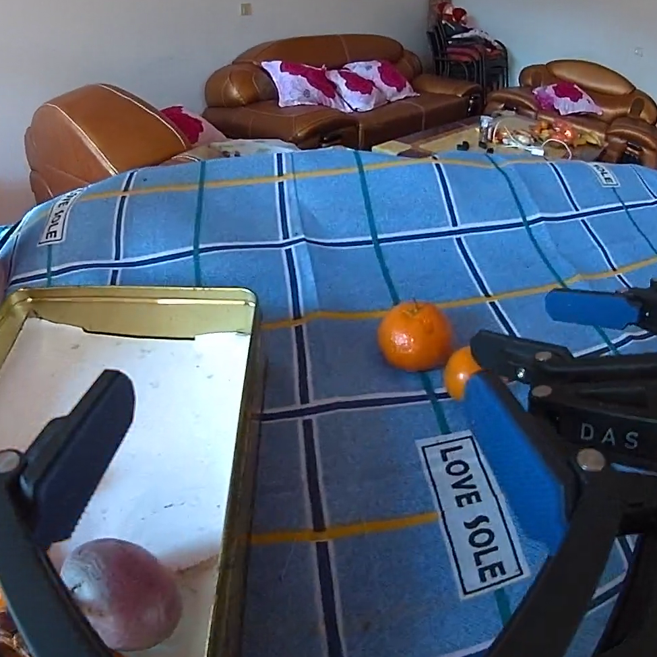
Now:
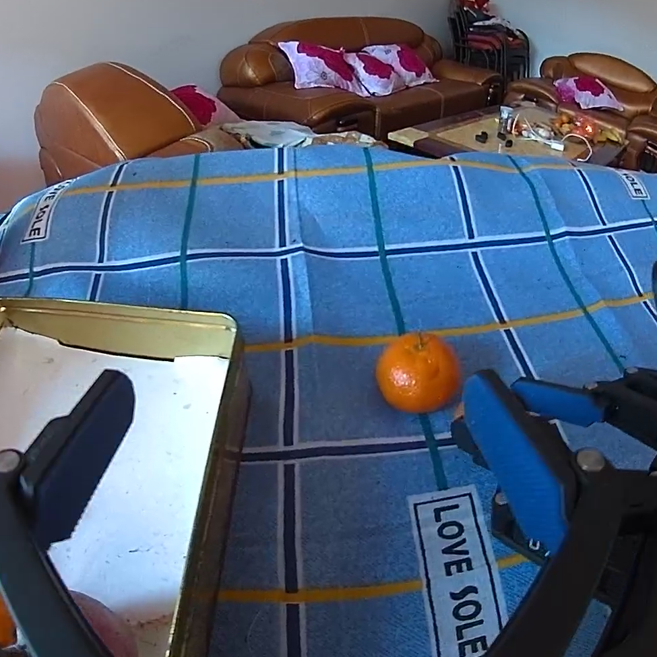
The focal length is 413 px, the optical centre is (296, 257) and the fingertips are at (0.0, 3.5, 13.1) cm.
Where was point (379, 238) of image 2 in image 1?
[372, 228]
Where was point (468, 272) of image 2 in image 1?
[454, 255]
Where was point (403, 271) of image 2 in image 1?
[395, 256]
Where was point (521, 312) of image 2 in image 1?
[503, 287]
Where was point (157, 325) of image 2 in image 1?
[180, 305]
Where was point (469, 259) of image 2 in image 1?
[454, 243]
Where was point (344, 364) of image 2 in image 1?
[349, 334]
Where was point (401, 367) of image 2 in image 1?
[400, 328]
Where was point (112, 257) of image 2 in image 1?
[128, 254]
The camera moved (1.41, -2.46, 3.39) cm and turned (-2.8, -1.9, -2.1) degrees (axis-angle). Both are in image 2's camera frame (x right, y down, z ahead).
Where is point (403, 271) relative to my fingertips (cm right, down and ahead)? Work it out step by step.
In image 1: (395, 256)
Lens distortion: small
Without the rotation = (395, 256) rotated by (2.8, 1.9, 2.1) degrees = (410, 240)
Parallax in y = 240 − 271 = -31 px
Pixels from centre = 240 − 257 = -17 px
Depth = (focal length × move down − pixels from centre × move ahead) ÷ parallax = (413 × (-2.46) − (-17) × 3.39) ÷ (-31) = (-1015.98 − (-57.63)) ÷ (-31) = -958.35 ÷ (-31) = 30.9 cm
Right of the camera ≈ 8.2 cm
Down from the camera ≈ 1.1 cm
Offset = (right, down, depth) − fingertips = (8.2, 1.1, 30.9) − (0.0, 3.5, 13.1) = (8.2, -2.4, 17.8) cm
Would the fingertips close on that exact spot? no
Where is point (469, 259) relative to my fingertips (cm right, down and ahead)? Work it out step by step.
In image 1: (454, 243)
Lens distortion: small
Without the rotation = (454, 243) rotated by (2.8, 1.9, 2.1) degrees = (471, 229)
Parallax in y = 229 − 259 = -30 px
Pixels from centre = 229 − 257 = -28 px
Depth = (focal length × move down − pixels from centre × move ahead) ÷ parallax = (413 × (-2.46) − (-28) × 3.39) ÷ (-30) = (-1015.98 − (-94.92)) ÷ (-30) = -921.06 ÷ (-30) = 30.7 cm
Right of the camera ≈ 13.7 cm
Down from the camera ≈ 0.1 cm
Offset = (right, down, depth) − fingertips = (13.7, 0.1, 30.7) − (0.0, 3.5, 13.1) = (13.7, -3.4, 17.6) cm
Would the fingertips close on that exact spot? no
